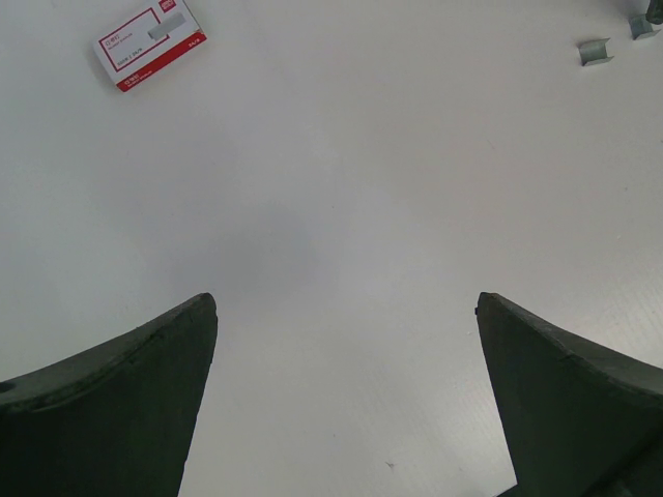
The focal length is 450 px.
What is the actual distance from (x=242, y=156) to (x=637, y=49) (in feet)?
0.873

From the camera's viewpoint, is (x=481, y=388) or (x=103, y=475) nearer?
(x=103, y=475)

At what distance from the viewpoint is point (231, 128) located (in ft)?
1.007

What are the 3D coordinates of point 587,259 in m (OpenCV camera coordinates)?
(0.162, 0.007, 0.274)

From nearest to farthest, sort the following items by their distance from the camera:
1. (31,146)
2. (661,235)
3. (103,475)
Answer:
(103,475)
(661,235)
(31,146)

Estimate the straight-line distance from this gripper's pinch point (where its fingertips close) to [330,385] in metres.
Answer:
0.157

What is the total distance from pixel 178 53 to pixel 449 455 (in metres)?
0.320

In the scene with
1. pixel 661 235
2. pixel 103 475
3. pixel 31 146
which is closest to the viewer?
pixel 103 475

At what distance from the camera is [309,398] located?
291 millimetres

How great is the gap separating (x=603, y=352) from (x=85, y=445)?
0.331ft

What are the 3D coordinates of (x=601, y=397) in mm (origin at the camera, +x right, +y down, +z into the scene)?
(47, 26, 74)

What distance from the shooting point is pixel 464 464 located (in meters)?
0.276

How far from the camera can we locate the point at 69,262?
1.037ft

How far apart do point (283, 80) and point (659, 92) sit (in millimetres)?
244

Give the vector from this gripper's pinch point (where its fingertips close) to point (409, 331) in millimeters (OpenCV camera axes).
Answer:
(45, 35, 136)

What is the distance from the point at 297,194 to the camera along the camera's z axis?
0.981 feet

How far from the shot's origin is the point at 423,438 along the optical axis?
0.920 ft

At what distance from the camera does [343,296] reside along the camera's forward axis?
0.957 ft

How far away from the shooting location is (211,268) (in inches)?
11.95

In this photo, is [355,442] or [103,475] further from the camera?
[355,442]

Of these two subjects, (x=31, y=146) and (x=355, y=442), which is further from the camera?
(x=31, y=146)

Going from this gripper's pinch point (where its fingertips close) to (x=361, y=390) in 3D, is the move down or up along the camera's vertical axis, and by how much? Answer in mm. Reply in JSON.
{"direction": "down", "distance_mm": 73}

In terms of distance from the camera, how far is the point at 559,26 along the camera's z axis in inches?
11.14

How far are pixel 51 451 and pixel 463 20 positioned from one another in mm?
315

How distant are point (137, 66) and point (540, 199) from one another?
0.277 m

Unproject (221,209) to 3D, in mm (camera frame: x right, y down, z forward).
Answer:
(-74, -26, 305)

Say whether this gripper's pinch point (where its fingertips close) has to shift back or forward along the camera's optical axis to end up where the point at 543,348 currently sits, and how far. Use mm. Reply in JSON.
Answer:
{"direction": "back", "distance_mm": 52}
